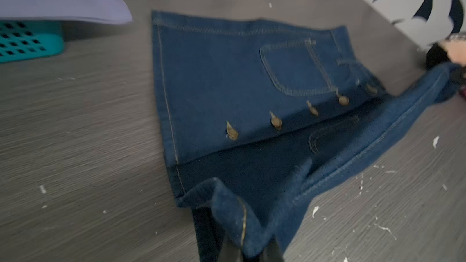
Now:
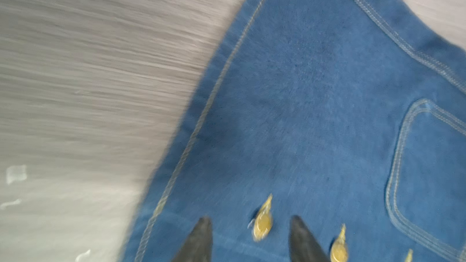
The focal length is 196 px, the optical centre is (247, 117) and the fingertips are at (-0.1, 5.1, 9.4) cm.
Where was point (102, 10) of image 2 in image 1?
[64, 92]
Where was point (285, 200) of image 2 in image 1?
[235, 118]
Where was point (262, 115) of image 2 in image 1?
[196, 92]
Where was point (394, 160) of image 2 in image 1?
[268, 73]
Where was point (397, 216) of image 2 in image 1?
[289, 91]
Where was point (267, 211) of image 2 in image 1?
[230, 127]
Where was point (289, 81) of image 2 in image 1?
[198, 74]
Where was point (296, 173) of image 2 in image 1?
[231, 104]
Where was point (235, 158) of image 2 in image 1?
[197, 117]
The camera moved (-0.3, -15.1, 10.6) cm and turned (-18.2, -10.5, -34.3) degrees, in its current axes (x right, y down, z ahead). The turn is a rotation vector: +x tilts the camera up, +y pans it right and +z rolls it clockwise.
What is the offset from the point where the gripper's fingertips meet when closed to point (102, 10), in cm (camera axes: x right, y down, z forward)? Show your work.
Same point in image 1: (64, 92)
Lens distortion: small
Without the rotation = (64, 92) rotated by (18.2, 10.5, 34.3) degrees = (159, -62)
Shift in y = -62 − 10 = -72 px
Pixels from centre = -62 − 117 = -179 px
Depth = (focal length × move down − pixels from centre × move ahead) ÷ shift = (196 × (-15.1) − (-179) × 10.6) ÷ (-72) = (-2959.6 − (-1897.4)) ÷ (-72) = -1062.2 ÷ (-72) = 14.8 cm
Right of the camera ≈ -11.0 cm
Down from the camera ≈ -7.7 cm
Offset = (right, down, depth) − fingertips = (-11.0, -7.7, 14.8) − (-0.1, 5.1, 9.4) = (-10.9, -12.8, 5.4) cm
Would the fingertips close on that exact spot? no
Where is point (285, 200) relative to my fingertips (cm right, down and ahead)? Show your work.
Same point in image 1: (235, 118)
Lens distortion: small
Without the rotation = (235, 118) rotated by (18.2, 10.5, 34.3) degrees = (290, 61)
Shift in y = 61 − 200 = -139 px
Pixels from centre = 61 − 117 = -56 px
Depth = (focal length × move down − pixels from centre × move ahead) ÷ shift = (196 × (-15.1) − (-56) × 10.6) ÷ (-139) = (-2959.6 − (-593.6)) ÷ (-139) = -2366 ÷ (-139) = 17.0 cm
Right of the camera ≈ 3.4 cm
Down from the camera ≈ 6.8 cm
Offset = (right, down, depth) − fingertips = (3.4, 6.8, 17.0) − (-0.1, 5.1, 9.4) = (3.5, 1.7, 7.6) cm
Would the fingertips close on that exact spot? no
